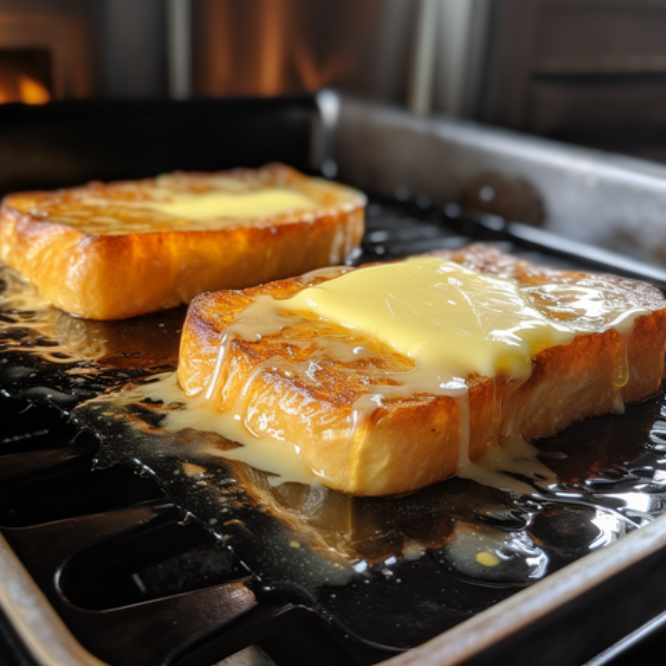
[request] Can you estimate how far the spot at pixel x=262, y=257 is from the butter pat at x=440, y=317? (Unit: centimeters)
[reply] 8.8
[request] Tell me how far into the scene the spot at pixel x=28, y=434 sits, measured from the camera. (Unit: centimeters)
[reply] 26.4
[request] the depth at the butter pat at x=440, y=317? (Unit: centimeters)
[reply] 26.6
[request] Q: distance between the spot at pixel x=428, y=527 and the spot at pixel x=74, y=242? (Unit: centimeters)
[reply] 12.9
